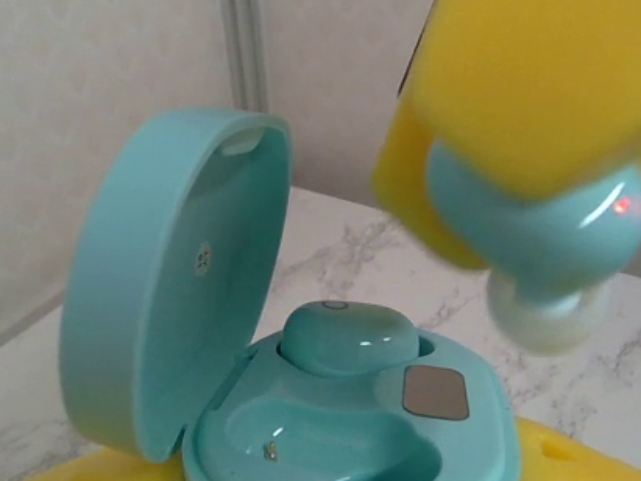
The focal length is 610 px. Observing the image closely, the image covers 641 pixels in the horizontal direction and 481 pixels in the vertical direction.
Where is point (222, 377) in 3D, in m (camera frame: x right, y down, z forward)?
(-0.013, 0.018, 0.081)

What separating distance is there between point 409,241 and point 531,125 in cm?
65.6

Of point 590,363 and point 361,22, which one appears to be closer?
point 590,363

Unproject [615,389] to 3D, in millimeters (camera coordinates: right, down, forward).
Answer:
(248, 125, 494)

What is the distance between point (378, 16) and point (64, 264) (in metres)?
0.447

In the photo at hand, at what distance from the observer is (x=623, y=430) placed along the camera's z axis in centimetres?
45.8

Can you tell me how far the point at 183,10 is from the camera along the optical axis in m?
0.719

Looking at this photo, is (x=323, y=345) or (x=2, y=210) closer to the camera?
(x=323, y=345)

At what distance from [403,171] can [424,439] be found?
1.19 inches

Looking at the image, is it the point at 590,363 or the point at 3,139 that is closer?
the point at 590,363

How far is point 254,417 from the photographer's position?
73mm

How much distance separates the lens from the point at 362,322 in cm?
9.0

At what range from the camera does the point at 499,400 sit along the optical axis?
0.257 ft

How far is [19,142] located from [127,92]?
5.45 inches

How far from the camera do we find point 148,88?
70.6 centimetres

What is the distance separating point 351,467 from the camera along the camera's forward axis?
2.67 inches

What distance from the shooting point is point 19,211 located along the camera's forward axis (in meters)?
0.601

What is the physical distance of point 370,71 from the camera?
0.750 m

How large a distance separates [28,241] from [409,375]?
616mm

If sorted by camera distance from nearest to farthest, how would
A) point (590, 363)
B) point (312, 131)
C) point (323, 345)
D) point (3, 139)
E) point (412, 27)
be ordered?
1. point (323, 345)
2. point (590, 363)
3. point (3, 139)
4. point (412, 27)
5. point (312, 131)

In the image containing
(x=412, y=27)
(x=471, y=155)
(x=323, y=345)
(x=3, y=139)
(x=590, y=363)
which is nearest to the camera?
(x=471, y=155)

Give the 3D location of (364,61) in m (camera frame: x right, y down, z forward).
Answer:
(0.054, -0.217, 0.749)
